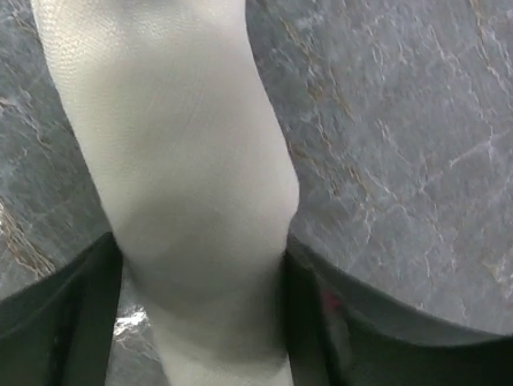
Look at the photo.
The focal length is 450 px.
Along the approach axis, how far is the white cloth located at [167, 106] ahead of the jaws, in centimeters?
0.8 centimeters

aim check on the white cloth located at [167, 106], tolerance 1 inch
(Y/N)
N

